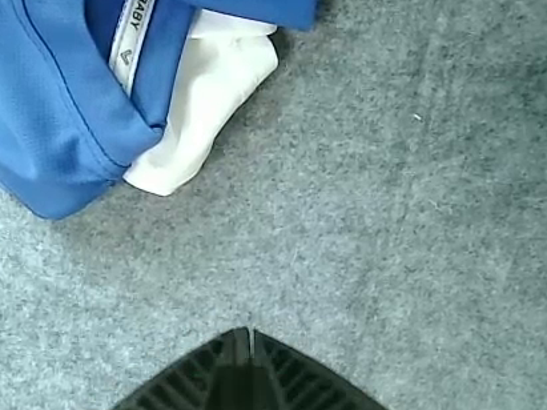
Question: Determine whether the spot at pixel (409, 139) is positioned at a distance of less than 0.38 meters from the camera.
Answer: yes

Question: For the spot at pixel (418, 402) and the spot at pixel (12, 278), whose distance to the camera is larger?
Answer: The spot at pixel (12, 278) lies farther out.

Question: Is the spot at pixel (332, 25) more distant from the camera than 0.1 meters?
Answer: yes

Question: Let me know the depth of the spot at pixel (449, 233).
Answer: Roughly 0.243 meters.

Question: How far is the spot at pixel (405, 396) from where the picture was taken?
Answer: About 0.250 meters from the camera.

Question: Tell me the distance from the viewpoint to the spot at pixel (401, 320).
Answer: The spot at pixel (401, 320) sits about 0.249 meters away.

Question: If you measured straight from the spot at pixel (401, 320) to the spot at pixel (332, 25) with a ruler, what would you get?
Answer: About 0.124 meters.

